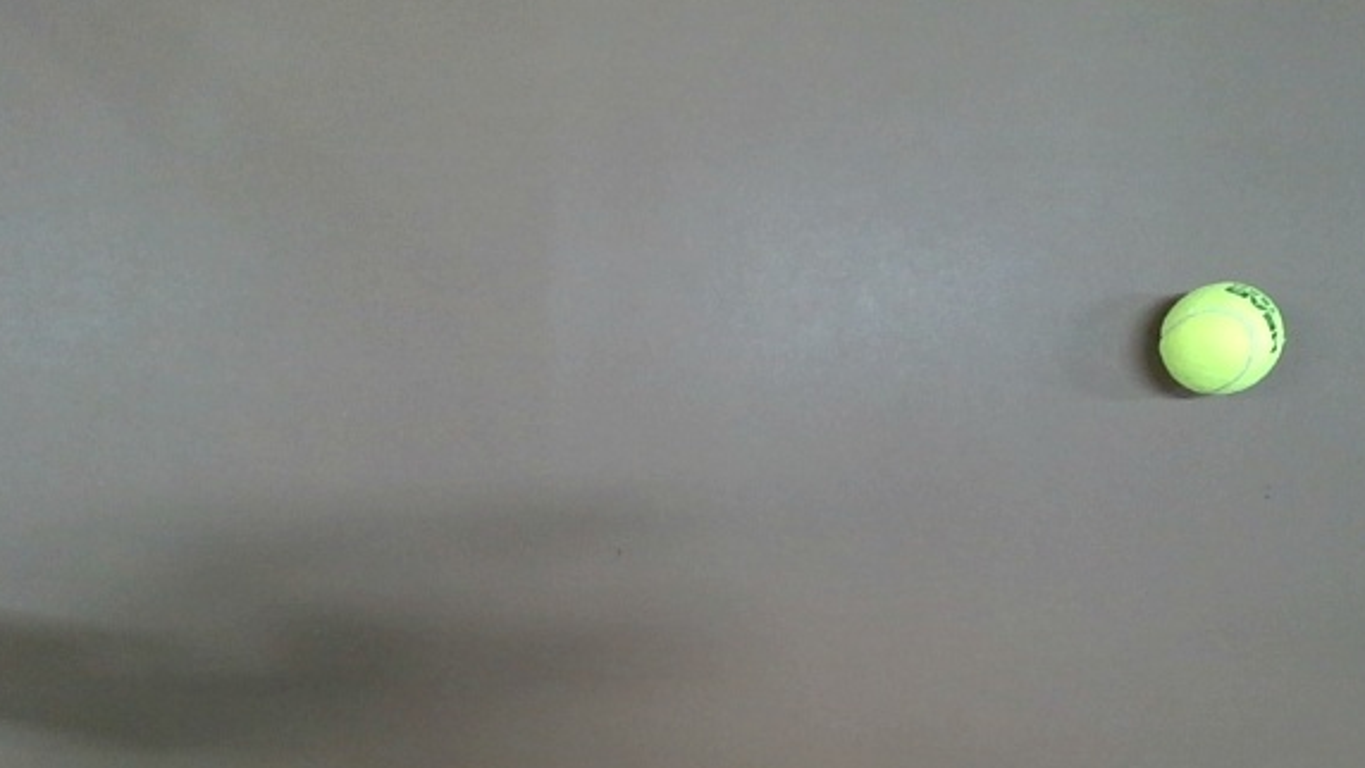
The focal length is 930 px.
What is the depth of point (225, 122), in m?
0.56
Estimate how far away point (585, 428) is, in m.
0.59
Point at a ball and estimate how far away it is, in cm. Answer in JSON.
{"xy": [1220, 332], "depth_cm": 53.8}
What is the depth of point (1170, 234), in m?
0.58
